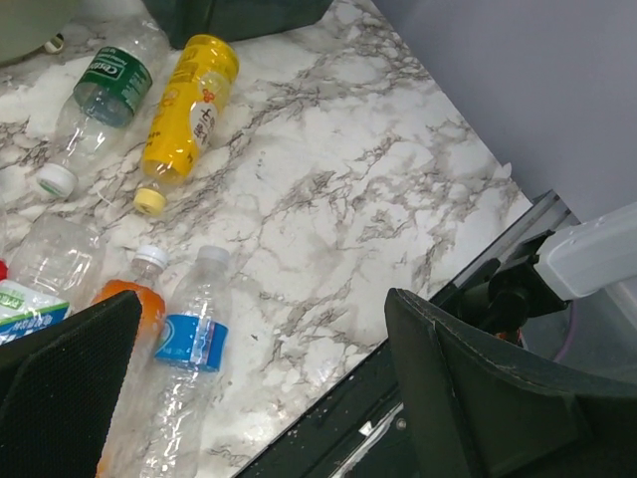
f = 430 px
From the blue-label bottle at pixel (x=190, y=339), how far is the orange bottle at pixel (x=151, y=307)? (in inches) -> around 1.7 inches
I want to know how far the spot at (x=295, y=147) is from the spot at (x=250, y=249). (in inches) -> around 6.4 inches
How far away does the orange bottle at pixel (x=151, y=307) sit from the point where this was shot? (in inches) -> around 14.3 inches
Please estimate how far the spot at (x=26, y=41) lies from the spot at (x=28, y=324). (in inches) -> around 11.9 inches
